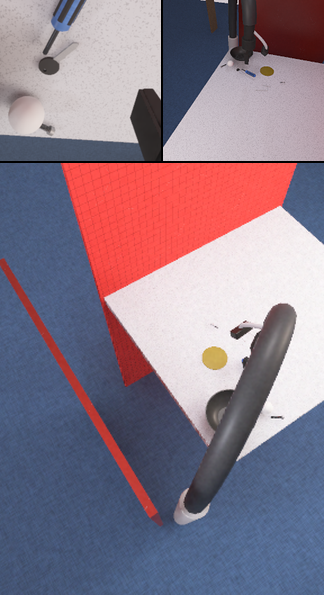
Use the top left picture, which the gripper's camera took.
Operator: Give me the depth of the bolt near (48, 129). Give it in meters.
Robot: It's 0.295 meters away.
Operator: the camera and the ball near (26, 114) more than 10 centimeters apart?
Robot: Yes
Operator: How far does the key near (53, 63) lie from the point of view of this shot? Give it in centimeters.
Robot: It's roughly 21.8 centimeters from the lens.
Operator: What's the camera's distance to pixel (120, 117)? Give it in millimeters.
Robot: Roughly 297 millimeters from the viewpoint.
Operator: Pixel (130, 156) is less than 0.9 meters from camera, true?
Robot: No
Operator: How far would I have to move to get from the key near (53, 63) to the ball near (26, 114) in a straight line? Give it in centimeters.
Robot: About 6.4 centimeters, straight-line.
